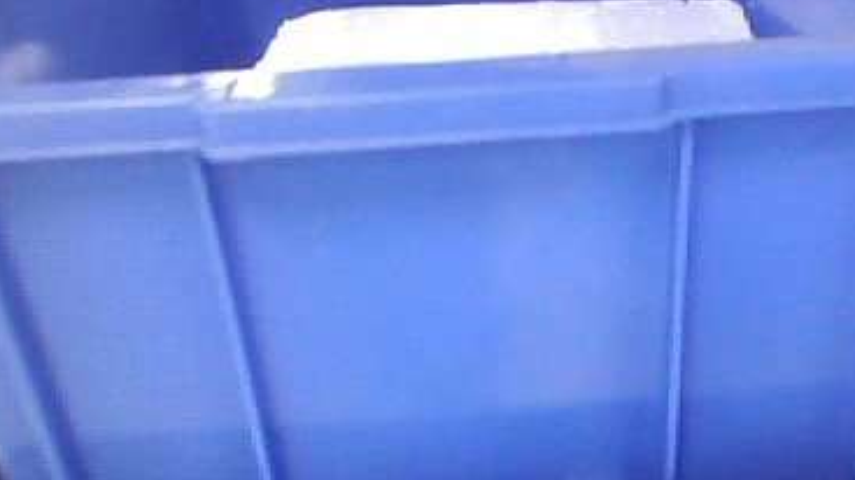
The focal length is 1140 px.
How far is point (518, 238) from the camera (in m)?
0.349
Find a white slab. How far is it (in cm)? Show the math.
Pixel: (511, 33)
Endpoints: (274, 43), (743, 11)
Size in the image = sqrt((743 - 274)**2 + (43 - 11)**2) = 470 px
True size ~ 24.8 cm
Depth = focal length * true size / size in the image = 1140 * 24.8 / 470 = 60.2 cm
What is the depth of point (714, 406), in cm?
39.1
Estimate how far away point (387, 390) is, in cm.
38.0
